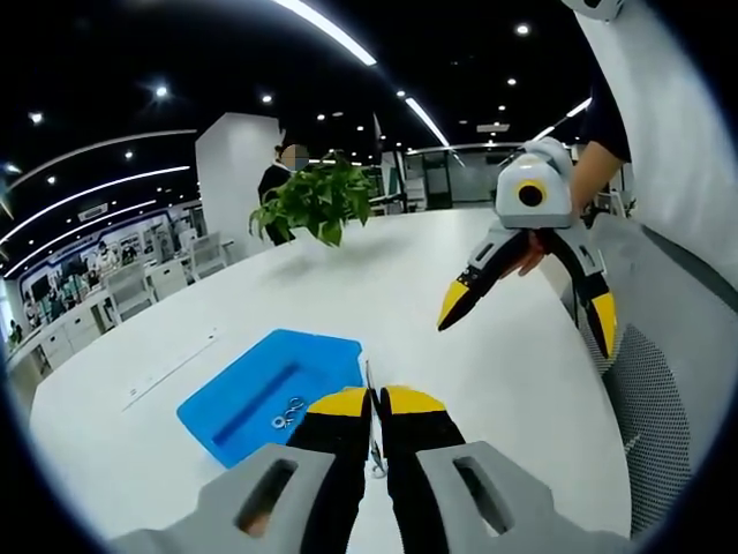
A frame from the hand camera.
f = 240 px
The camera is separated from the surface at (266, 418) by 19.9 cm.
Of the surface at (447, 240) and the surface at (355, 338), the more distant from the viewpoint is the surface at (447, 240).
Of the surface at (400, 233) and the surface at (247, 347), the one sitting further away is the surface at (400, 233).
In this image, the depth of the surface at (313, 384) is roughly 24.6 cm.
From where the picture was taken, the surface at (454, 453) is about 5.2 cm away.
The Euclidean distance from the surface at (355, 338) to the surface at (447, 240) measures 58.5 cm.
